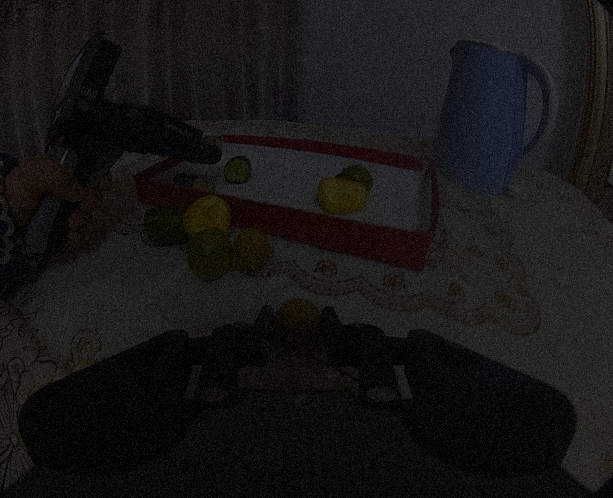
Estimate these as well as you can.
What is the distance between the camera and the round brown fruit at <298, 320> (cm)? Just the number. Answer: 13.4
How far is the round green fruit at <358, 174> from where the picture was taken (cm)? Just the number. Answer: 30.0
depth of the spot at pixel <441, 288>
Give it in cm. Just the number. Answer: 19.8
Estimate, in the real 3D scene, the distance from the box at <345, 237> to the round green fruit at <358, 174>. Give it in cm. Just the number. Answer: 11.3
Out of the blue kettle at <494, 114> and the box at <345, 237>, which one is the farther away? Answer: blue kettle
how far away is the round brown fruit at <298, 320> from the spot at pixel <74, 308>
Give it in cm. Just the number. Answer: 17.5
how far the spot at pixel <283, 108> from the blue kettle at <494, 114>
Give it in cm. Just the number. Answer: 121.2
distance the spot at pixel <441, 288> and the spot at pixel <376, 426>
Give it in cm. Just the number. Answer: 17.8
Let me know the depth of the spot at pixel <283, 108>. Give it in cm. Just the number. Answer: 134.8
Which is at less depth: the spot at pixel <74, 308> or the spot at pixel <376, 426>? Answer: spot at pixel <376, 426>
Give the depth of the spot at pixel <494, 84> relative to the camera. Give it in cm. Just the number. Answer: 28.6
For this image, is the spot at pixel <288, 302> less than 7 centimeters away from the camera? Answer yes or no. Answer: no
